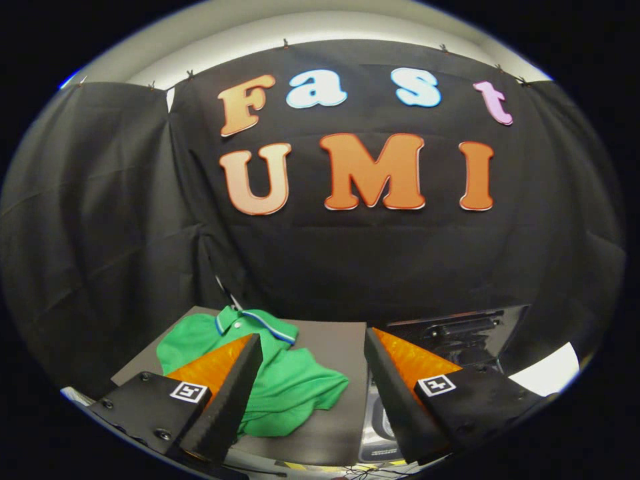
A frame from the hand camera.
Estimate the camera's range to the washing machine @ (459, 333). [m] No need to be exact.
I'd estimate 0.34m.

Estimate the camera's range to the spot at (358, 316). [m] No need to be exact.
I'd estimate 1.00m.

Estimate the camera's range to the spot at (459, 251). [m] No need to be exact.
I'd estimate 0.80m.

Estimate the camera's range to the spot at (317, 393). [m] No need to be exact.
I'd estimate 0.21m.

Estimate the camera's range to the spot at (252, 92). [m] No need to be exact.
I'd estimate 0.74m.

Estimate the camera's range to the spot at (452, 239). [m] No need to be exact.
I'd estimate 0.80m.

